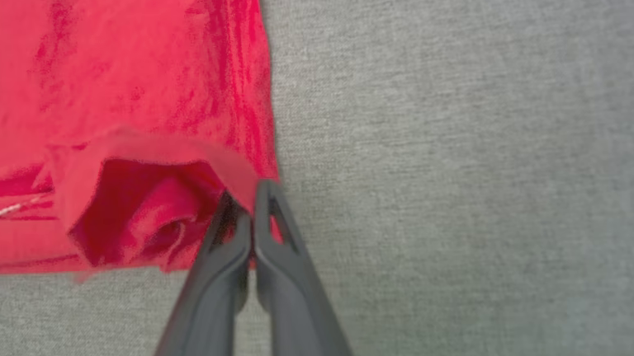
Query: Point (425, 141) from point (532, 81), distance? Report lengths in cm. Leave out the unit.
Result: 4.2
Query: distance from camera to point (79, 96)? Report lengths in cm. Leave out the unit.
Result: 16.6
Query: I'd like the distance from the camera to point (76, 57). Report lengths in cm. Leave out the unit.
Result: 17.3
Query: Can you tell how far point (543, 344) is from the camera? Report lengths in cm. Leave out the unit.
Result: 13.9
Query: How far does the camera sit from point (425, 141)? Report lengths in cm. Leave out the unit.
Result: 15.3
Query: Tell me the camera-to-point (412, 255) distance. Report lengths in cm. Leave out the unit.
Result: 14.7
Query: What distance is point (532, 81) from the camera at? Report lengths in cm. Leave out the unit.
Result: 15.4
